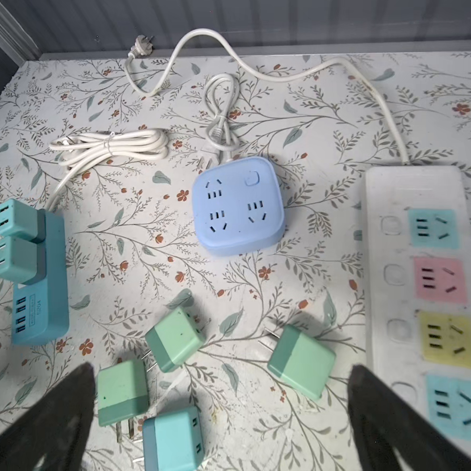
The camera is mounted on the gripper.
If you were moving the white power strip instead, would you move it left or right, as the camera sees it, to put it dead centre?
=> Left.
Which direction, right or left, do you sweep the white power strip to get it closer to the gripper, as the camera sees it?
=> Left.
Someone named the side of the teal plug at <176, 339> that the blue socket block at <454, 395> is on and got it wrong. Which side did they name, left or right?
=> Left.
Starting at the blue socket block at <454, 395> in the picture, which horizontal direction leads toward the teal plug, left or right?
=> Left.
